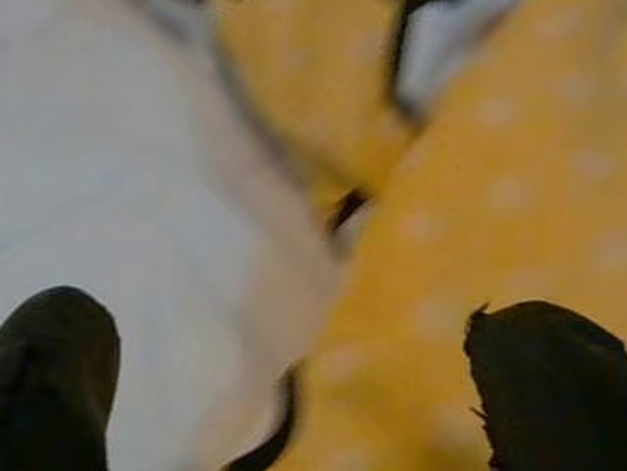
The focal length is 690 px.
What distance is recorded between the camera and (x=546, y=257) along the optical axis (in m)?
0.187

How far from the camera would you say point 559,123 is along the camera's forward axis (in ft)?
0.697

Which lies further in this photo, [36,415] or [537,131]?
[537,131]

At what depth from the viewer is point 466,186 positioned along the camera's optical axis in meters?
0.198

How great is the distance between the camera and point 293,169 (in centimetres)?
24.7

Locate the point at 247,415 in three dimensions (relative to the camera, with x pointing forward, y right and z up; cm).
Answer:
(19.2, -1.9, -5.1)

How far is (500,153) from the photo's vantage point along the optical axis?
20.4 centimetres

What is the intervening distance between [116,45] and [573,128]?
0.177 m

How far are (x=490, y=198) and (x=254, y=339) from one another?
3.11 inches

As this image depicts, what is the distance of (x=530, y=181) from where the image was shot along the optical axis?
20.0 centimetres

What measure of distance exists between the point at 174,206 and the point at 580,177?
12.7 cm

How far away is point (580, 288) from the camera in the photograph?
184mm

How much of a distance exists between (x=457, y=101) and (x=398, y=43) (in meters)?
0.029

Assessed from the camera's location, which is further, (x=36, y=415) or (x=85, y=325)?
(x=85, y=325)

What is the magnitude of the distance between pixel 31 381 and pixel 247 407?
0.413 ft

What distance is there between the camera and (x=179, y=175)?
24.3 cm

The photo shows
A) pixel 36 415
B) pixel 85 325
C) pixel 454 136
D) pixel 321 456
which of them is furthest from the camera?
pixel 454 136

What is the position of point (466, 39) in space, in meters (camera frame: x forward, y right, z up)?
(0.229, 0.049, 0.062)

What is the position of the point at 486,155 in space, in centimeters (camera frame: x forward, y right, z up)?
(20.4, 4.9, 2.2)

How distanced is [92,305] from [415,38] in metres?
0.161

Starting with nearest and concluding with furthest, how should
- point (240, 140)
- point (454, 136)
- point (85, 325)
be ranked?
point (85, 325) < point (454, 136) < point (240, 140)

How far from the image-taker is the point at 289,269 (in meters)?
0.225

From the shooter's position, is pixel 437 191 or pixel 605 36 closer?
pixel 437 191
